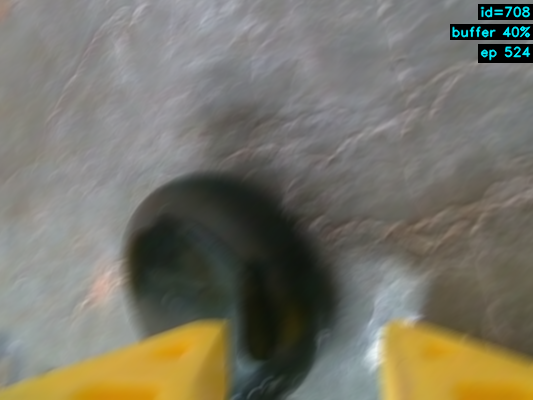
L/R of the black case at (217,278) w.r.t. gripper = left
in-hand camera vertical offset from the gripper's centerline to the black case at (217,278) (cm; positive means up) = 0.8
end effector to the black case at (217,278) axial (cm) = 0.8
